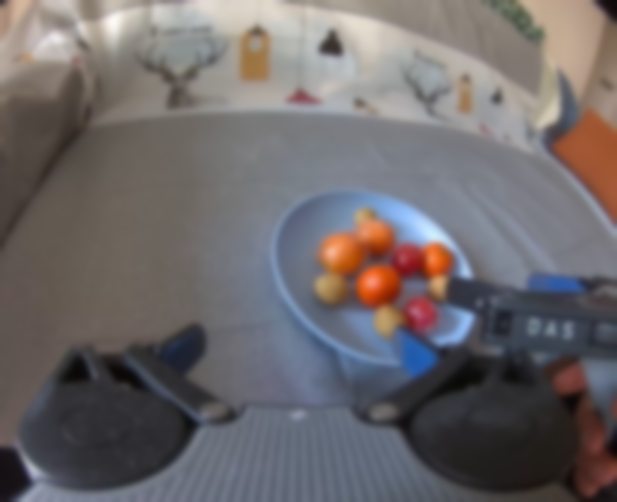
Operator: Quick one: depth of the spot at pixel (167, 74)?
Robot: 451 millimeters
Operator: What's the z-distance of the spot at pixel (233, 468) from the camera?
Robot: 42 millimeters
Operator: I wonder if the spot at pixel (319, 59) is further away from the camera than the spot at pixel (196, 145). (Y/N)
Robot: Y
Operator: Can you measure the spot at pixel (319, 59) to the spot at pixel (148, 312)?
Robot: 595 millimeters
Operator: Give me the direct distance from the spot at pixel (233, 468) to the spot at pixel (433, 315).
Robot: 212 millimeters
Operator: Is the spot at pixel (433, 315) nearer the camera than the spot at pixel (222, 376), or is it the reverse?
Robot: the spot at pixel (222, 376)
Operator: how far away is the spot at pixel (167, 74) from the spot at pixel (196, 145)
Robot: 253 millimeters
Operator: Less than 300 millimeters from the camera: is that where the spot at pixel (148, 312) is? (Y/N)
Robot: Y
